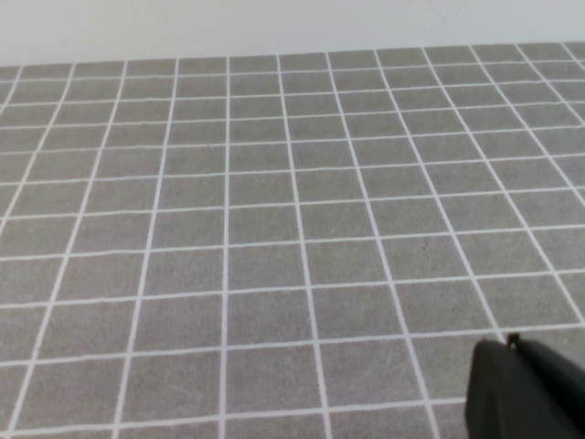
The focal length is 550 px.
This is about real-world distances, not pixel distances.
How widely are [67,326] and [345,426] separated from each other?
0.168 metres

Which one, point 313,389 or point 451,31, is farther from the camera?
point 451,31

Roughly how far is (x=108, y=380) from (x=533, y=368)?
0.812 feet

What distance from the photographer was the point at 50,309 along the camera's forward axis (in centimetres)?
33.0

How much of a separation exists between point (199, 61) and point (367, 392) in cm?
42.8

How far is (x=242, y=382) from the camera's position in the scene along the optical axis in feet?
0.970

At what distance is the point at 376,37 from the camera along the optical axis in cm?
60.6

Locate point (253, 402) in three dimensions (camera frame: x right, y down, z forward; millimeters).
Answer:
(-19, 88, 287)

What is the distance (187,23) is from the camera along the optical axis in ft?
1.879

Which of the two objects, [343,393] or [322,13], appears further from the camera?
[322,13]

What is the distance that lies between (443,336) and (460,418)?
0.177ft

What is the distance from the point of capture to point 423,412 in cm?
29.1

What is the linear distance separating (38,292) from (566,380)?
0.317 metres

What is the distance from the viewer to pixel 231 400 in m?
0.287

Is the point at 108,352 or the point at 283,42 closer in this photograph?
the point at 108,352

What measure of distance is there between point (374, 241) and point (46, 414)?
22.9cm

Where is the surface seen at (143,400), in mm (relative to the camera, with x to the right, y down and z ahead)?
(-74, 86, 283)

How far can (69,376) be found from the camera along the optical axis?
296 mm

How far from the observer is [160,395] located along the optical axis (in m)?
0.286

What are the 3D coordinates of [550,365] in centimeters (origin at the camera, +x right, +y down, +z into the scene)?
(4.7, 2.4, 10.1)

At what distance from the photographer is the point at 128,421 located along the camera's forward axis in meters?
0.273
